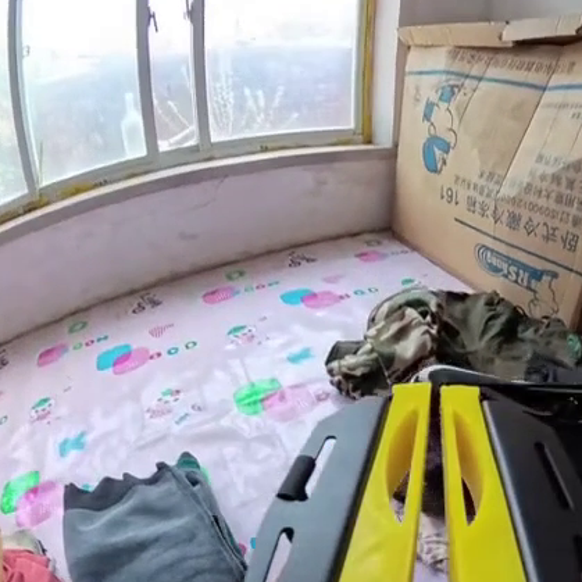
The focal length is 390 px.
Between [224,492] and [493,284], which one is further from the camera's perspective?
[493,284]

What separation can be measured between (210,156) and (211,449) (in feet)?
4.916

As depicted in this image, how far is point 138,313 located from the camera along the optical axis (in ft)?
5.705

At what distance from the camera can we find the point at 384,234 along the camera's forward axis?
2225 mm

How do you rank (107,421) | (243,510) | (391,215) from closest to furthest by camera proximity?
1. (243,510)
2. (107,421)
3. (391,215)

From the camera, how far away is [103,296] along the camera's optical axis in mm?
1890

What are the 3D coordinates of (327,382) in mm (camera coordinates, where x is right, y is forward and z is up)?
(101, 1125, -264)

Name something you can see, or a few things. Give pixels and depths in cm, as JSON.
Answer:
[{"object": "bed", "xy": [203, 368], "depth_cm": 128.9}, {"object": "cardboard box", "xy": [543, 146], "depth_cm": 108.3}, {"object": "grey folded garment", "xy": [149, 554], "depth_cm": 56.2}]

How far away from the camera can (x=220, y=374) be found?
1.246m

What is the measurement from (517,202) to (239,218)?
127.6 cm

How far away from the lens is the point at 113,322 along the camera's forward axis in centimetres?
169.7

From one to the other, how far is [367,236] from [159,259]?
3.607 feet

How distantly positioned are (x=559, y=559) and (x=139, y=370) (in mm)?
1437

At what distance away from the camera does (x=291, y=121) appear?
208.4 cm

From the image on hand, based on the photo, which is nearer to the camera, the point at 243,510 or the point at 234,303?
the point at 243,510

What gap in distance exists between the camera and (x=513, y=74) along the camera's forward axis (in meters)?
1.214

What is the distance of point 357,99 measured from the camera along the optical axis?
6.809 ft

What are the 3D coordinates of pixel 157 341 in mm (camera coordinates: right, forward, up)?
(-515, 1495, -167)
